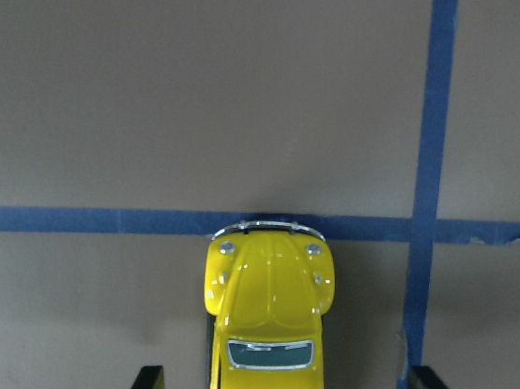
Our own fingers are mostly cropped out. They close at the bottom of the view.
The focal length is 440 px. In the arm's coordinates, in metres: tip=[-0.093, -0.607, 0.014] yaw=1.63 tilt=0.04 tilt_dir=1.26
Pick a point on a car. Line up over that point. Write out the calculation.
Car: at (267, 336)
Where the gripper would land: (283, 379)
Offset right in the picture ~ -0.006 m
Offset up in the picture ~ 0.020 m
Picture right, in the arm's axes = (cos(yaw), sin(yaw)) = (cos(1.63), sin(1.63)) = (-0.059, 0.998)
Picture up, in the arm's axes = (-sin(yaw), cos(yaw)) = (-0.998, -0.059)
Move = offset right * picture right + offset up * picture up = -0.006 * (-0.059, 0.998) + 0.020 * (-0.998, -0.059) = (-0.020, -0.007) m
Goal = tip + move = (-0.093, -0.607) + (-0.020, -0.007) = (-0.113, -0.614) m
Distance to move = sqrt((-0.020)**2 + (-0.007)**2) = 0.021 m
Lined up to begin with (within 0.02 m)? 0.021 >= 0.02, so no
